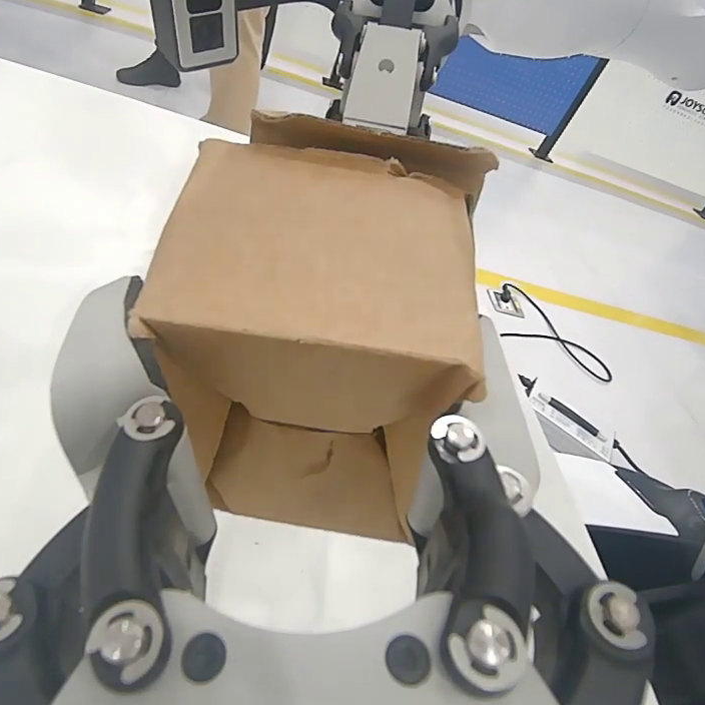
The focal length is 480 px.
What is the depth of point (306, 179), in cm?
13.0
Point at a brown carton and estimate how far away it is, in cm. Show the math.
Location: (304, 306)
Endpoints: (142, 290), (481, 354)
Apparent size = √((481 − 142)² + (354 − 290)²) = 345 px
Real size ≈ 7.5 cm
Distance from the camera = focal length × real size ÷ apparent size = 480 × 7.5 ÷ 345 = 10.4 cm
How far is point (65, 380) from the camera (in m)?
0.09
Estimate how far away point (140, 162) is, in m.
0.47
